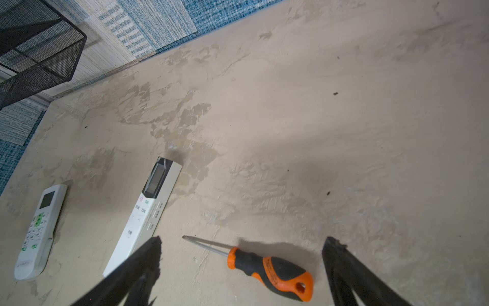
<question>if the hand moves 0.01 m straight ahead, does it still fall short of the screwdriver
(Y/N)</question>
<answer>Y</answer>
<question>how much further forward from the fingertips to the long white remote control at pixel <38, 242>
[m]</question>
<answer>0.139 m</answer>
<question>Tell me whether the screwdriver is left or right of the end effector.</question>
<answer>right</answer>
<question>How much do the fingers need to go left or right to get in line with the long white remote control at pixel <38, 242> (m)?</question>
<answer>left by 0.348 m</answer>
<question>which way in the cam pic up or down so the jaws face the screwdriver</question>
<answer>down</answer>
